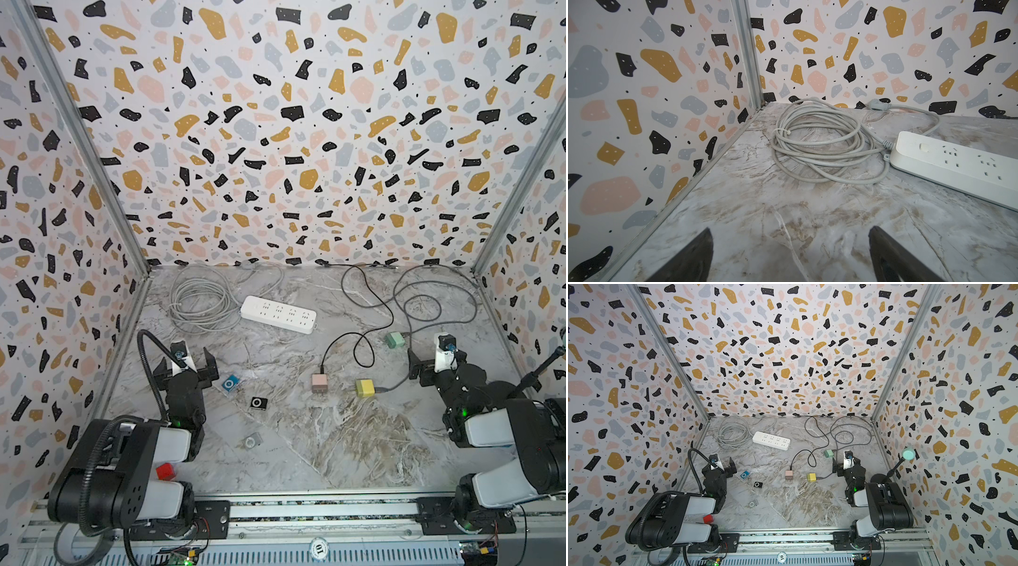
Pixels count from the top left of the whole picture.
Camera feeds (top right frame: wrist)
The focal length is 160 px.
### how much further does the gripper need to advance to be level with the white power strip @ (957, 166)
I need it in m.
roughly 0.131 meters

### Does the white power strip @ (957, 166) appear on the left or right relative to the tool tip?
right

